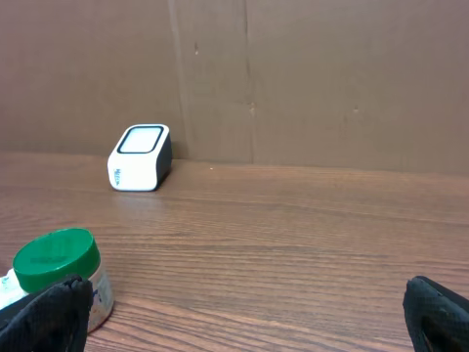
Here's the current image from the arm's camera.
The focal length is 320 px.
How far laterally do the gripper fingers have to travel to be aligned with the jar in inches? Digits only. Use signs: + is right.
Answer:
-6.8
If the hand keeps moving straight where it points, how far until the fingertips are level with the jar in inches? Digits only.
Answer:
5.9
